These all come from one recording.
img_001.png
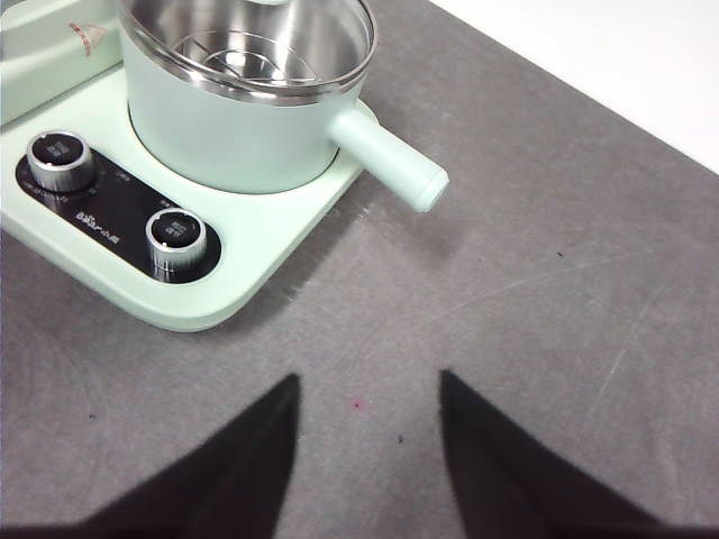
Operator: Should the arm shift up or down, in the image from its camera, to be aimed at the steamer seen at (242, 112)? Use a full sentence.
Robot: In the gripper's camera frame, the direction toward the steamer seen at (242, 112) is up.
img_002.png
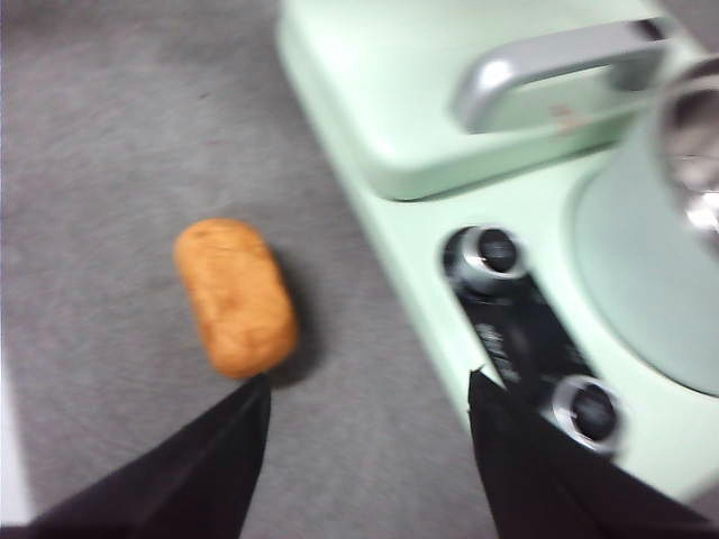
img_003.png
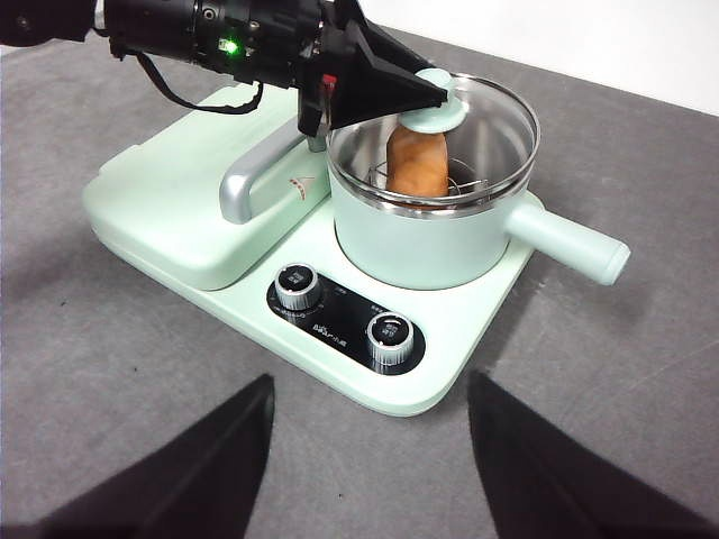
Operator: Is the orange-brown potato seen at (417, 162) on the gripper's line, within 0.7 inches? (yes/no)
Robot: No.
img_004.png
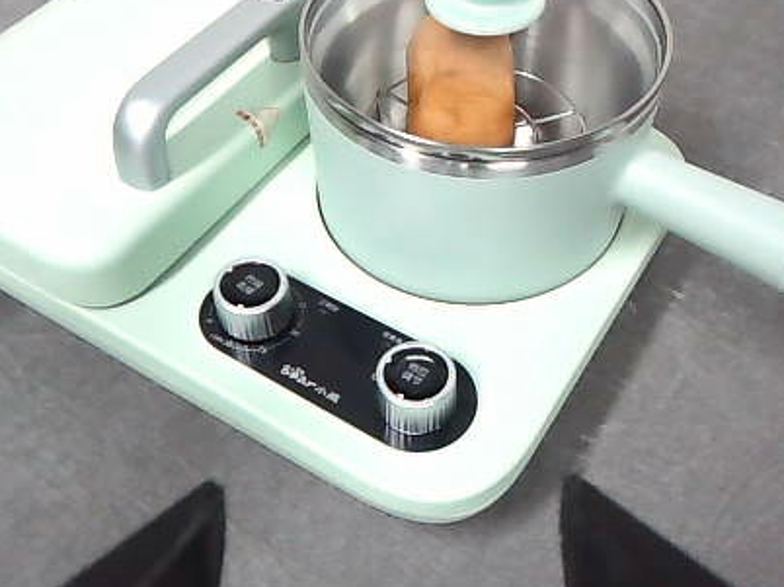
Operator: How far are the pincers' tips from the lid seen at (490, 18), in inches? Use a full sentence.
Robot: The separation between the fingertips and the lid seen at (490, 18) measures 10.7 inches.
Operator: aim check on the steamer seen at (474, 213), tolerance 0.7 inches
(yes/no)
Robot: No.
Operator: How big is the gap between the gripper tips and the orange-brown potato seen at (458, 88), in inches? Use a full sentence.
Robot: The orange-brown potato seen at (458, 88) lies roughly 10.8 inches from the fingertips.
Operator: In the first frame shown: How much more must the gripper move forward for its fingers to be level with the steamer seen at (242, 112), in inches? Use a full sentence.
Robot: Ignoring sideways offset, the steamer seen at (242, 112) is ahead of the fingertips along the tool axis by 7.7 inches.
